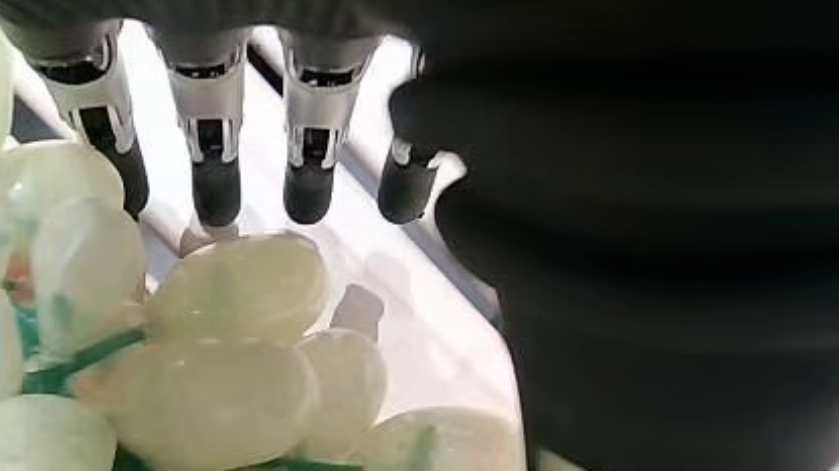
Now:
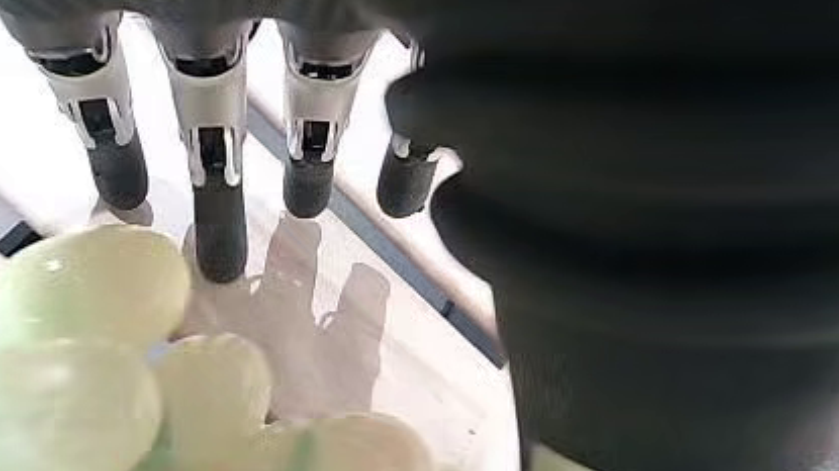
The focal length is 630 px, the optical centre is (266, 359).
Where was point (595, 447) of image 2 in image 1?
on the gripper
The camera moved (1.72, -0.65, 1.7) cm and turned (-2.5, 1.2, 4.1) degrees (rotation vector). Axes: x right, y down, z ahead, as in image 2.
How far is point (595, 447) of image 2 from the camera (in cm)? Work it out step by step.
In image 1: it moves with the camera, so can't triangulate
Estimated depth ≈ 6.0 cm
